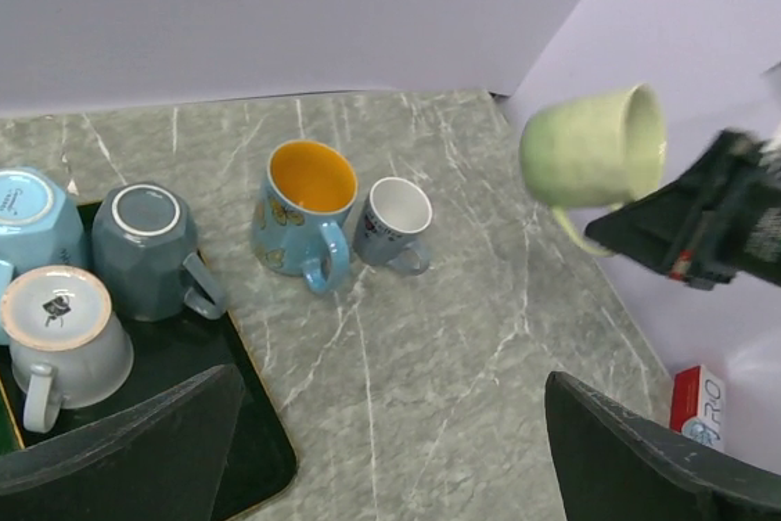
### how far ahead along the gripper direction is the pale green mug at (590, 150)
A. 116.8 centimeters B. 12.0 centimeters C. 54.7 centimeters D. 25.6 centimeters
D

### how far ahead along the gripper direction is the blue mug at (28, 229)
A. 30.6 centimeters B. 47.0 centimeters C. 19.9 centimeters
C

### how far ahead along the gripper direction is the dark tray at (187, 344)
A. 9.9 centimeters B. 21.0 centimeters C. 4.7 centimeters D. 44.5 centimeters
B

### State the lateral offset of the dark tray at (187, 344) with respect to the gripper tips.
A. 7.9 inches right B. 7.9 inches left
B

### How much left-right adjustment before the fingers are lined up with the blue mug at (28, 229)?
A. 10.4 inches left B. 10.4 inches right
A

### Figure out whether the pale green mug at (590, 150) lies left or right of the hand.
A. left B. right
B

